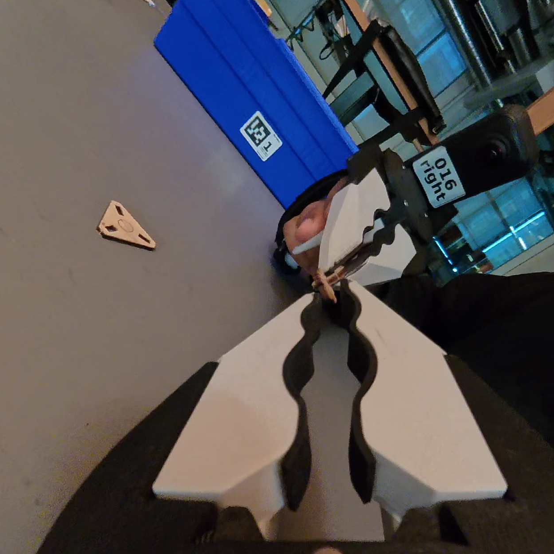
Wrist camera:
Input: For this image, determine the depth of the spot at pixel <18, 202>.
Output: 16.6 cm.
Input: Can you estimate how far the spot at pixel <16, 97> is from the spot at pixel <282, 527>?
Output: 23.9 cm.
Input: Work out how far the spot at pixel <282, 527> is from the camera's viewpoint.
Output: 14.9 cm.
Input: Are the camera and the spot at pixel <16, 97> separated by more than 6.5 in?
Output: Yes.
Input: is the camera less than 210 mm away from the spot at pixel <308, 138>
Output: No.
